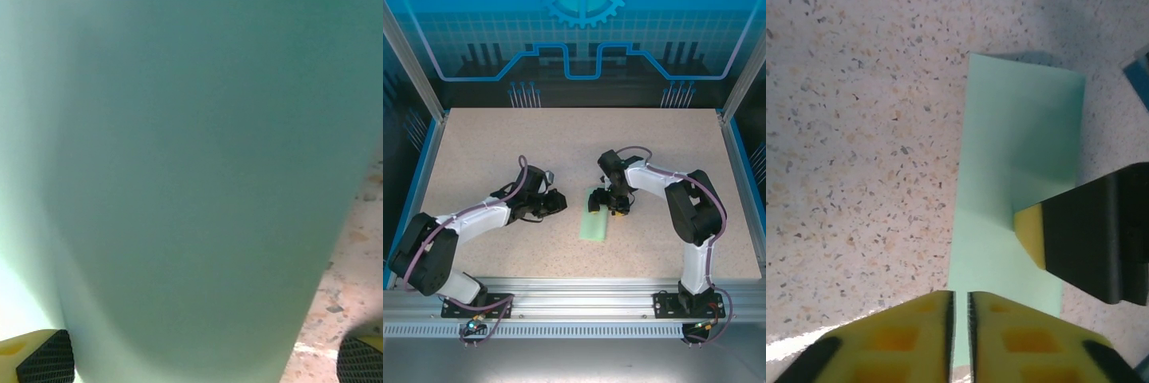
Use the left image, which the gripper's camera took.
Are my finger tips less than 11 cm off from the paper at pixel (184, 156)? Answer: yes
